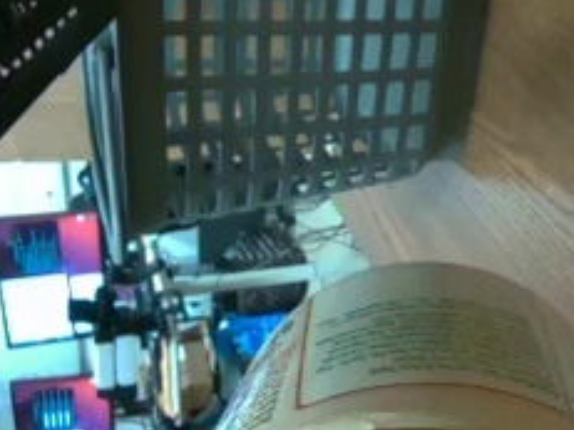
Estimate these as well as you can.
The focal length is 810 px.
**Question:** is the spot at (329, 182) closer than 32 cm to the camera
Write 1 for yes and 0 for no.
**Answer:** 0

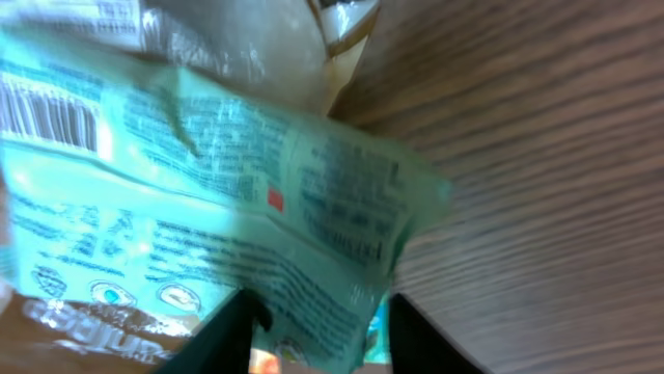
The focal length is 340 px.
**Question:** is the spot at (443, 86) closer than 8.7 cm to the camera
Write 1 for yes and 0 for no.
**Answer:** 0

